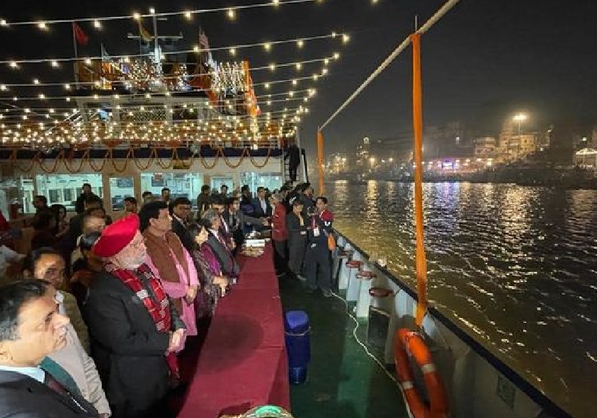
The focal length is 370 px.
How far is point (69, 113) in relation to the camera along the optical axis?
735 inches

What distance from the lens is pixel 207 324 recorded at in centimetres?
415

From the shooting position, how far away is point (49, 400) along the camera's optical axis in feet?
4.28

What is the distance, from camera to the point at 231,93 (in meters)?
24.7

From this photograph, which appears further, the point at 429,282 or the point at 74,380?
the point at 429,282

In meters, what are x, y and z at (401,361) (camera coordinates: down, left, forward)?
(1.55, -1.05, 3.79)

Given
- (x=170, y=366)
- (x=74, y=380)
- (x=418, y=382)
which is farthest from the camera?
(x=418, y=382)

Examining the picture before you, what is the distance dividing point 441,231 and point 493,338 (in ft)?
81.1

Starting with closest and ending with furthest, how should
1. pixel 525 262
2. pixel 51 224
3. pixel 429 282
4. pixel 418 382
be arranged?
pixel 418 382, pixel 51 224, pixel 429 282, pixel 525 262

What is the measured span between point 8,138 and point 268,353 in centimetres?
1949

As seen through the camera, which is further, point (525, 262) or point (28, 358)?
point (525, 262)

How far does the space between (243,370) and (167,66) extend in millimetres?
23013

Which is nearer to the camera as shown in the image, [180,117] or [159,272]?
[159,272]

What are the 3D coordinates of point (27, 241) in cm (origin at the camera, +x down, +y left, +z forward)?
(60, 492, 669)

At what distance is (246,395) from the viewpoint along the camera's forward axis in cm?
235

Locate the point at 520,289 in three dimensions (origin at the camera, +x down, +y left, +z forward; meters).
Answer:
(4.01, -11.04, 18.64)

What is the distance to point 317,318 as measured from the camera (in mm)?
5920

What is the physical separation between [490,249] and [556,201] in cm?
3799

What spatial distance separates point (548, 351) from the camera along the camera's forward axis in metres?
12.5

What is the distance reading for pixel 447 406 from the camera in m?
3.26

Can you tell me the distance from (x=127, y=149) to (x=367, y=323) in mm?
13417

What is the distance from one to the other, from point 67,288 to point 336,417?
273cm

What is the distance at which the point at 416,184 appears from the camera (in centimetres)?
411
